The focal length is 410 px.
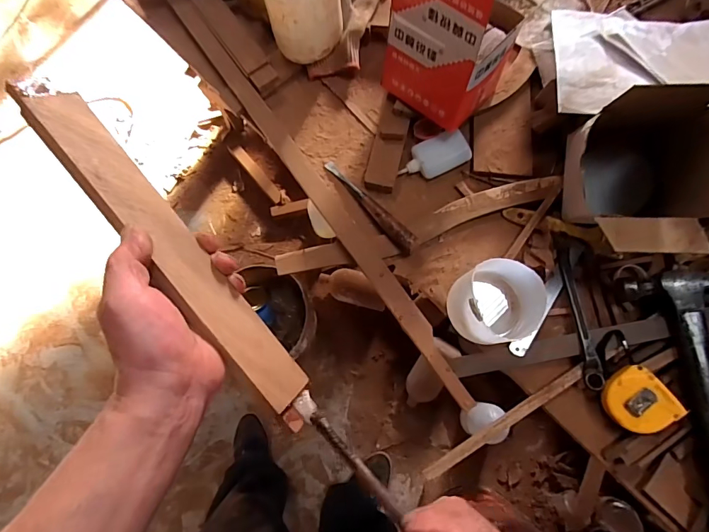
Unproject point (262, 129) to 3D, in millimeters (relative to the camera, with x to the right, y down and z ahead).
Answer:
(-127, -187, 566)

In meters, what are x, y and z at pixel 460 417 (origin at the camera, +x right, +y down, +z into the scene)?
(0.294, 0.419, 1.137)

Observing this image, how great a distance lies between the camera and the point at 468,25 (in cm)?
41.0

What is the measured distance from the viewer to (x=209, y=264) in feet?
1.03

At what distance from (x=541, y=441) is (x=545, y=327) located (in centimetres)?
75.3

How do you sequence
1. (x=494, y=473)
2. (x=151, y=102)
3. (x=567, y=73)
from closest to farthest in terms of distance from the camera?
1. (x=567, y=73)
2. (x=494, y=473)
3. (x=151, y=102)

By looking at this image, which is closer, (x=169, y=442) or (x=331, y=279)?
(x=169, y=442)

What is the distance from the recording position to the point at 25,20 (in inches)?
57.44

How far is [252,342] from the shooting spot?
0.31 meters

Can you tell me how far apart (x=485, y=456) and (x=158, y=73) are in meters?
1.60

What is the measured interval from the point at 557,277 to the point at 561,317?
0.05 metres

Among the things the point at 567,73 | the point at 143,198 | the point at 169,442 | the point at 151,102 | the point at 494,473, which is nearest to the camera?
the point at 169,442

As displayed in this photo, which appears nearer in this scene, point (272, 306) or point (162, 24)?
point (162, 24)

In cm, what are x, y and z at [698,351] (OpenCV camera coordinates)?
(39.7, 9.8, 47.5)

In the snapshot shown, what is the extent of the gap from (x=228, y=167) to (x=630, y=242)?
1.16 metres

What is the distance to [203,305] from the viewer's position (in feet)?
0.97

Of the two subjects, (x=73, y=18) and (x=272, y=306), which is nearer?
(x=272, y=306)

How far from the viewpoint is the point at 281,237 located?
128.4 cm

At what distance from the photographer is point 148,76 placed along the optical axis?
55.63 inches

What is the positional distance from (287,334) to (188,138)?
2.421ft

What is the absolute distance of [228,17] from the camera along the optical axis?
0.59 meters

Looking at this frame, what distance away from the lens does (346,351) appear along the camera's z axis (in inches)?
47.55

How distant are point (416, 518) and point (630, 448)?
37.3 centimetres
